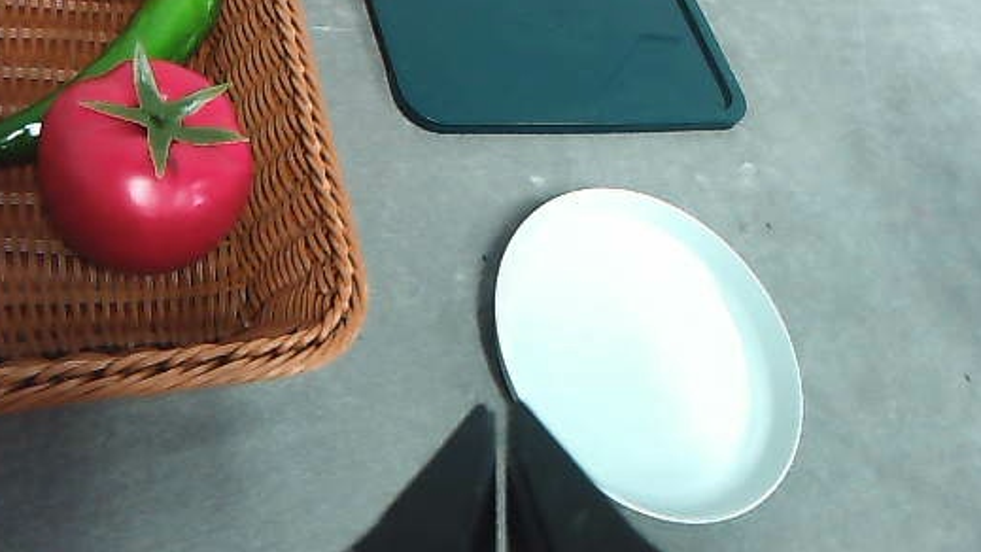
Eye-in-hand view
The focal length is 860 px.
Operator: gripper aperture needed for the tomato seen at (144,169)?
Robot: 8 centimetres
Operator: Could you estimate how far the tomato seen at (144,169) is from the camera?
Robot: 31 centimetres
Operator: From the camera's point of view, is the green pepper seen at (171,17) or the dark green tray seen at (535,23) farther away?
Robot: The dark green tray
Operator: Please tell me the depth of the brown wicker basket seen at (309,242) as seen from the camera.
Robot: 36 centimetres
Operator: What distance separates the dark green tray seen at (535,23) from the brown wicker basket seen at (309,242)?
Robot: 28 centimetres
